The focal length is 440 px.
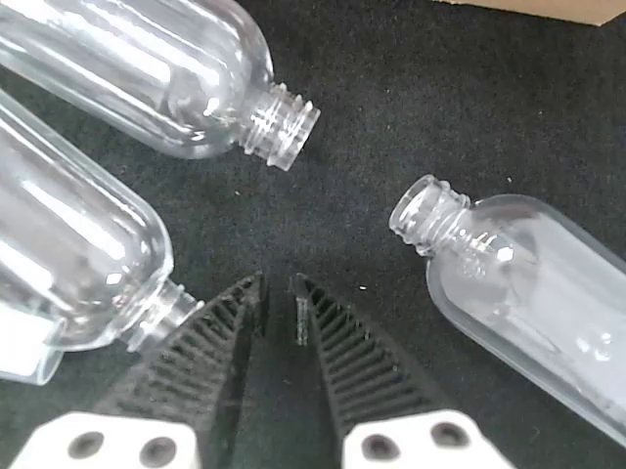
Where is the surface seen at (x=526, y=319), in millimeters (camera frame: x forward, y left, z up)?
(130, -64, -27)

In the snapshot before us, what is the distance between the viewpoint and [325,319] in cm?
10.9

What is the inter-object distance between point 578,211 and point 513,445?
0.08 m

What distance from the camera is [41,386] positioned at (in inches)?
4.85

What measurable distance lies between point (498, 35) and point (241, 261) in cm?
10.7

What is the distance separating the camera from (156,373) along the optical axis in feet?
0.29

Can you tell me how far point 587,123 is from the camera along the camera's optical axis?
0.15m

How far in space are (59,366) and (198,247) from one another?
50 mm

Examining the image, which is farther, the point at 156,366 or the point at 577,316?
the point at 577,316

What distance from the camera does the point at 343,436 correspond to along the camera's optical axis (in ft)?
0.25

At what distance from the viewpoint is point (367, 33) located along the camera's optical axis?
0.14 metres

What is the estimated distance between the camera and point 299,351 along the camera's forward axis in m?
0.13

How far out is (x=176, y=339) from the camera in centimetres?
9.7

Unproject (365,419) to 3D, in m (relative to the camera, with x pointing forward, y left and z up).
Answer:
(0.080, -0.010, -0.035)

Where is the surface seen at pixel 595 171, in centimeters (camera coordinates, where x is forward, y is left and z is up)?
(14.7, -9.5, 1.9)

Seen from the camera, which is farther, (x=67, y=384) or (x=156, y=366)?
(x=67, y=384)

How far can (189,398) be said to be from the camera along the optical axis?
0.276 ft

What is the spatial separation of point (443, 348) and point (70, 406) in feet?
0.36

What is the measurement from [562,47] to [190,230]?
132mm

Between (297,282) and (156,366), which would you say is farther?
(297,282)

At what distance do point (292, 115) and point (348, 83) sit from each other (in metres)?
0.03
